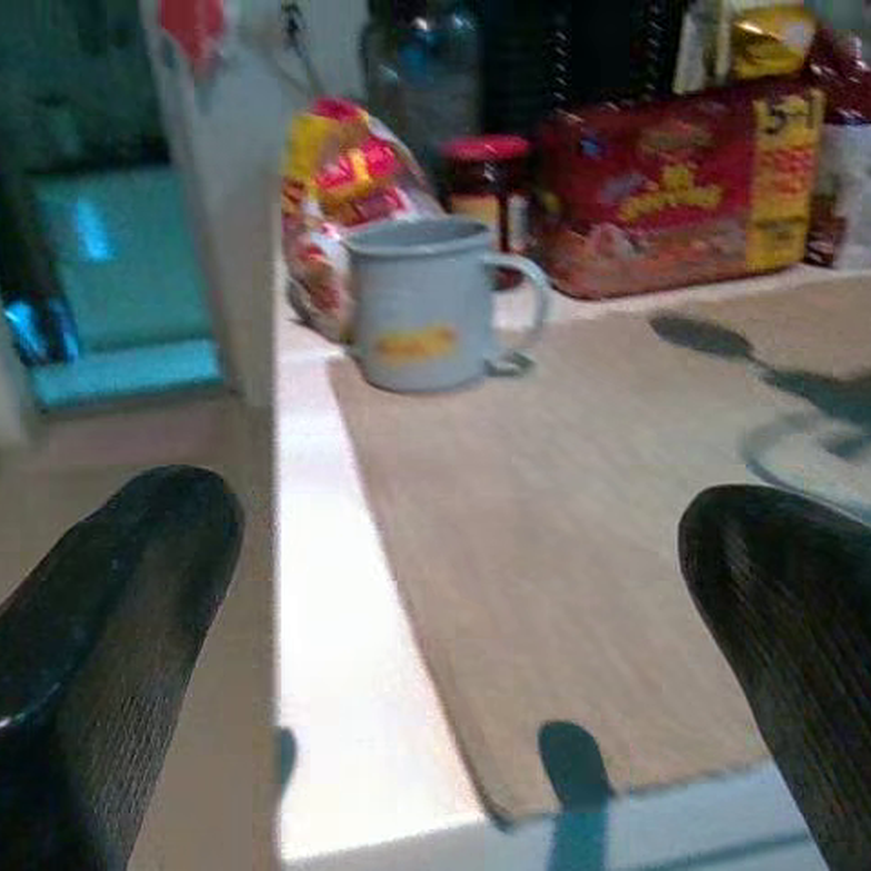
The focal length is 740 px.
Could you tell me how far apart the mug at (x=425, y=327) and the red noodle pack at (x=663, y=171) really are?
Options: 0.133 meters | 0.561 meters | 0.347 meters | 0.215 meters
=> 0.215 meters
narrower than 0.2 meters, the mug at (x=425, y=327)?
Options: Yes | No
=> Yes
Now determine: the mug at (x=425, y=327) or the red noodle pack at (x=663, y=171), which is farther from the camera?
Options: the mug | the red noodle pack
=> the red noodle pack
